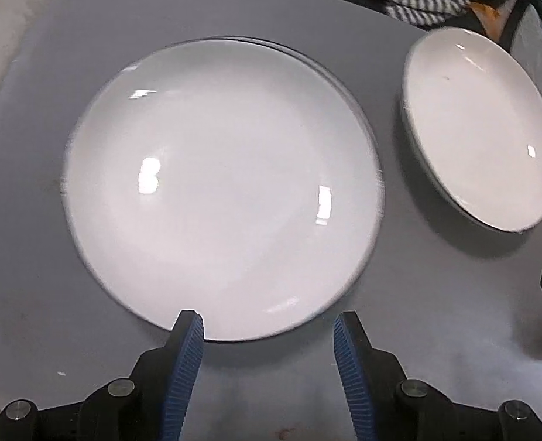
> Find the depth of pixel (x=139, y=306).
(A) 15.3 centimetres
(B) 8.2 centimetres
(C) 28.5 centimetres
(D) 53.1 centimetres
(A)
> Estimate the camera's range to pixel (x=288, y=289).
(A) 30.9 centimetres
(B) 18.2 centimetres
(B)
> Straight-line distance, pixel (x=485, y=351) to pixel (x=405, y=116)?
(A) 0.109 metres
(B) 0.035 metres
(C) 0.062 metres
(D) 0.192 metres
(D)
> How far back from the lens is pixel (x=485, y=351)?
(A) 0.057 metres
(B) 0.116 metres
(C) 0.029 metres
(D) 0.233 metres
(D)
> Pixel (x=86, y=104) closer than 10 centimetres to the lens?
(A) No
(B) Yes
(A)
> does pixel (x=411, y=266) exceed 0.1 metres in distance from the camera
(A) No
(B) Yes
(B)
